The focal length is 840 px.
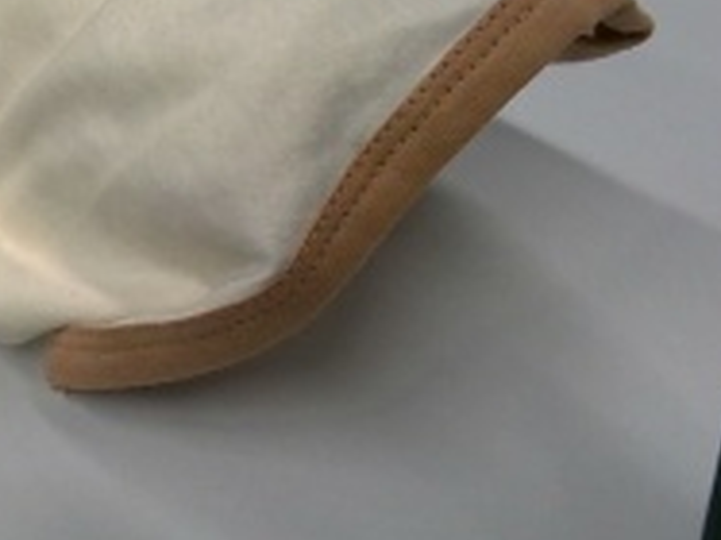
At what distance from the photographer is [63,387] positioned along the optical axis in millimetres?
149

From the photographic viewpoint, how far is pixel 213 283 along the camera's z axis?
0.446 feet

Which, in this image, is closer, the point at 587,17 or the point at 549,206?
the point at 587,17

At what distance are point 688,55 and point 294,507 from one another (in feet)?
0.503

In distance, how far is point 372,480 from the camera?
0.490 ft

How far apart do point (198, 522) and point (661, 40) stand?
0.554ft

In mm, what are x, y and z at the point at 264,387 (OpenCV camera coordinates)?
(-19, 23, 161)

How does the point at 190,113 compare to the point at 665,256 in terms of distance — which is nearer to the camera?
the point at 190,113

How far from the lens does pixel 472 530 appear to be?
144mm

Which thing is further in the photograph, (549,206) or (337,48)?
(549,206)

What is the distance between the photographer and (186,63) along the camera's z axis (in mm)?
133

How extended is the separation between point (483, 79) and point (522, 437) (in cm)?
6.4

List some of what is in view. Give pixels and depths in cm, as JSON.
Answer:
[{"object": "cloth", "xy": [106, 148], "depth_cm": 14.0}]

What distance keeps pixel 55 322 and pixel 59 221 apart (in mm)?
19

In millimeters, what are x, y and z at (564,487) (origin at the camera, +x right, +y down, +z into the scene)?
(34, 38, 150)

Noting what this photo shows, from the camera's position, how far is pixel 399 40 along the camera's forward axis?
13.0 cm

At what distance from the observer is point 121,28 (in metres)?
0.138

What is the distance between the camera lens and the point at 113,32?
5.45 inches
